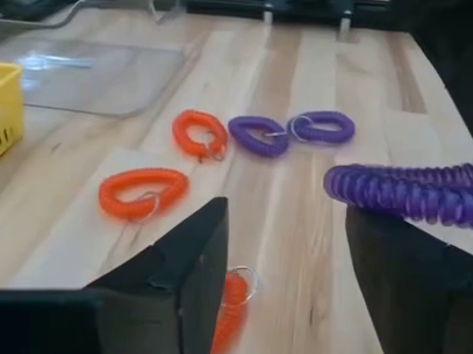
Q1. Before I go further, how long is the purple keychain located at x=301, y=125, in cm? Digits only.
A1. 6.0

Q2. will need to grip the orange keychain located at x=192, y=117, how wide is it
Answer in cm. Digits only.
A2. 4.8

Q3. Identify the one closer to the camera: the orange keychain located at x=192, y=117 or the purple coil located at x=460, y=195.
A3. purple coil

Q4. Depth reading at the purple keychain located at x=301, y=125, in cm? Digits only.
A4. 33.2

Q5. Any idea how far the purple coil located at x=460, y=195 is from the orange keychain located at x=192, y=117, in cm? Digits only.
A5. 27.2

